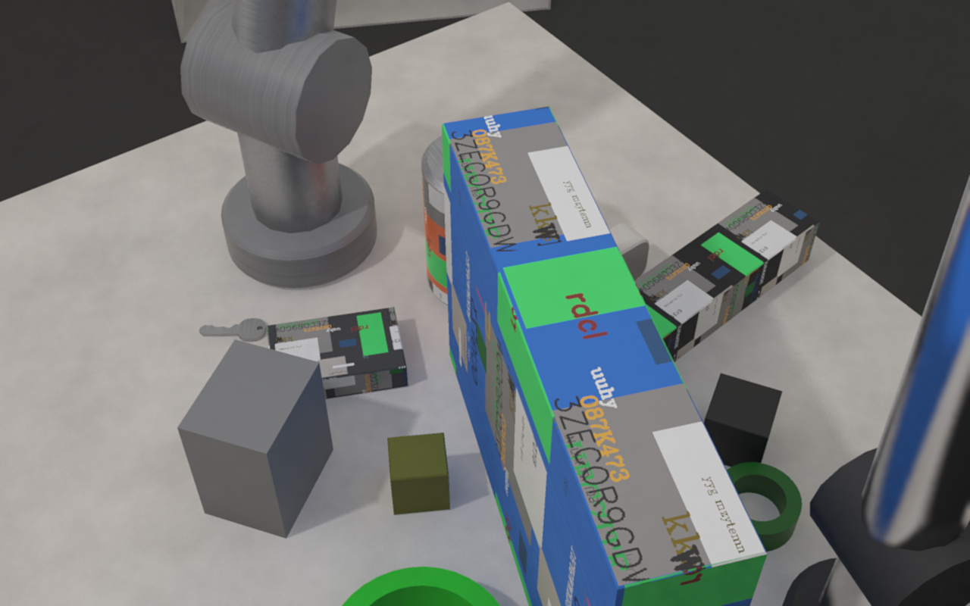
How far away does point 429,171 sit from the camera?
72.7cm

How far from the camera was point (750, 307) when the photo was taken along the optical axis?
31.37 inches

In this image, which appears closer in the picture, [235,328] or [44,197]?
[235,328]

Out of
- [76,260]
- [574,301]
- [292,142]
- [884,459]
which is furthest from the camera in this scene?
[76,260]

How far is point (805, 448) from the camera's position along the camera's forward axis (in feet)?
2.347

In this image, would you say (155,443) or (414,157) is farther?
(414,157)

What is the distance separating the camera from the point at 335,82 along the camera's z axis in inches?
28.28

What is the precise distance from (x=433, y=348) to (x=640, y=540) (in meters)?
0.342

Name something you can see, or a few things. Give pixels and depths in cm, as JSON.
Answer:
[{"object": "block", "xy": [258, 437], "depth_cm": 61.7}]

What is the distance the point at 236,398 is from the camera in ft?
2.085

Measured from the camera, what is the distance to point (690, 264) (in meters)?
0.770

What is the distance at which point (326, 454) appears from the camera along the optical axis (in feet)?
2.311

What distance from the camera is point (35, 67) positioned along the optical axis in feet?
8.141

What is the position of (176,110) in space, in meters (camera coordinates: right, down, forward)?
(-0.634, -0.397, 2.380)

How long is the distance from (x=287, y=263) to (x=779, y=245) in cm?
33.4

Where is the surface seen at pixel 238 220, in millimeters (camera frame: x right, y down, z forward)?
(-172, -57, 805)

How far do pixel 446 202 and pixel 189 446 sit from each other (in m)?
0.196

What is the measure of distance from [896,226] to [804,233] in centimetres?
145.7
